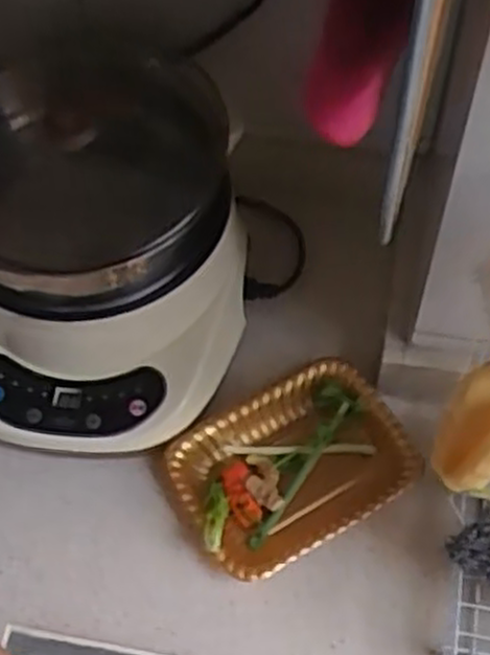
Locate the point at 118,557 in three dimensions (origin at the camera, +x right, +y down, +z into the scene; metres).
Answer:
(-0.103, 0.187, 0.658)

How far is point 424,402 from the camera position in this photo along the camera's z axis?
72.0 centimetres

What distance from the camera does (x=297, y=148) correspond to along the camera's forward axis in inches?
33.24

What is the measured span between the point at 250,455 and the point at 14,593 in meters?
0.221

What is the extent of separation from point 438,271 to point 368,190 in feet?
0.867

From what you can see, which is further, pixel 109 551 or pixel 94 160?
pixel 94 160

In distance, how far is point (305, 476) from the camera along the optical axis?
0.693 metres

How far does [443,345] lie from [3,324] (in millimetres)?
368

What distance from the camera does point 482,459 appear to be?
379mm

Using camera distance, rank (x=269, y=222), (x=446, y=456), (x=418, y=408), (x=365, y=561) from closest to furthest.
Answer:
(x=446, y=456) < (x=365, y=561) < (x=418, y=408) < (x=269, y=222)

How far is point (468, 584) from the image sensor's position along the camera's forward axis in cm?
61.2

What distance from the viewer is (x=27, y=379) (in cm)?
69.7

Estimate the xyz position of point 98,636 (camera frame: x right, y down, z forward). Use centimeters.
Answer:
(-11.5, 24.1, 62.5)

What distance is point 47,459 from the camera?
716 mm

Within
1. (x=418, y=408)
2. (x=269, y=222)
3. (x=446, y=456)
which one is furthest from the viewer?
(x=269, y=222)

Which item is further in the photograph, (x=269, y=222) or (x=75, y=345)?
(x=269, y=222)

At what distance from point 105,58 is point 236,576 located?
446 millimetres

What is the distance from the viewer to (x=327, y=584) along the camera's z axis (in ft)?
2.108

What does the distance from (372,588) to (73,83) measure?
0.498m

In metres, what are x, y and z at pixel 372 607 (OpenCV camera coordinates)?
(0.101, 0.222, 0.631)

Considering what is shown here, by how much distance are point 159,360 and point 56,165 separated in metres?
0.208

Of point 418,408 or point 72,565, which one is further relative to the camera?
point 418,408

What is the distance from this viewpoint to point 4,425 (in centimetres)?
68.6
